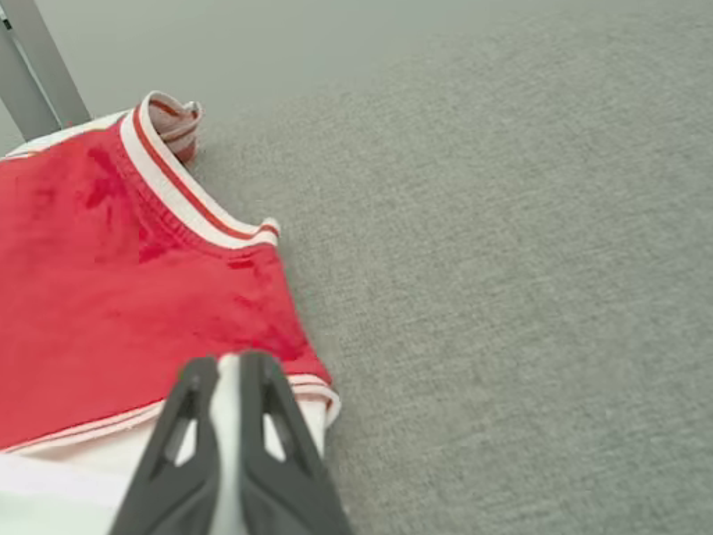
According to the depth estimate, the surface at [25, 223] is 26.0 cm from the camera.
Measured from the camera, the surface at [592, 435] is 17.4 cm away.
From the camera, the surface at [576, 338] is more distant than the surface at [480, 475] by 2.8 cm.
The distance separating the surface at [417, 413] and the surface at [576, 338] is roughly 4.7 cm.
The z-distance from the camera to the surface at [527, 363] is 19.3 cm.
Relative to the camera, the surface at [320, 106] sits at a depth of 36.1 cm.
